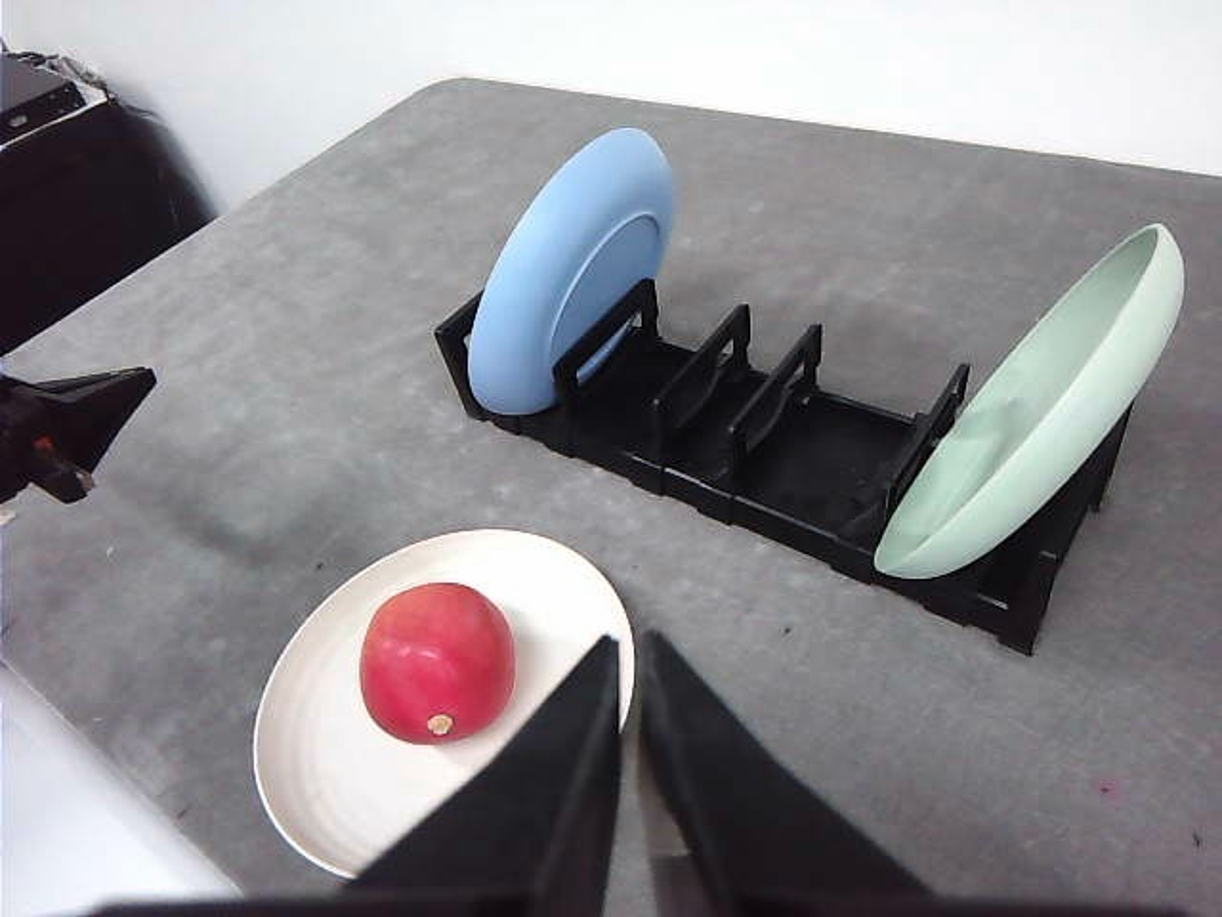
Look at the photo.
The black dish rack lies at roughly 533 mm from the camera.
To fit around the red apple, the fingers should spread 73 mm.
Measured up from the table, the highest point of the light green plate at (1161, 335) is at 183 mm.
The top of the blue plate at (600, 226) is 185 mm above the table.
